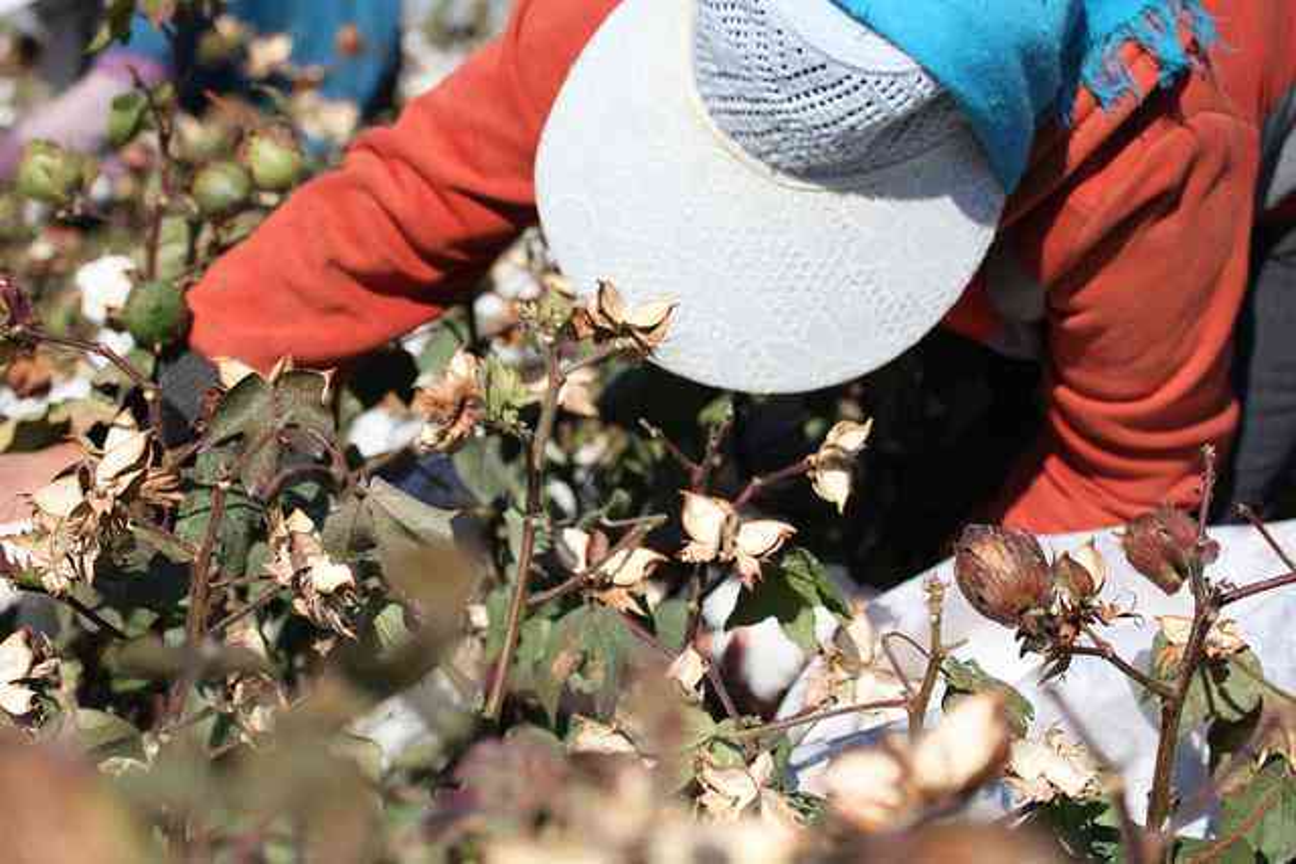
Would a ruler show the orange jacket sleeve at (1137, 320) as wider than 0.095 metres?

yes

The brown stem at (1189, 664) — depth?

approx. 1.65 metres

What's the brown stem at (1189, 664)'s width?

approx. 0.01 metres

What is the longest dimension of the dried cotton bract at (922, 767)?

approx. 0.07 metres

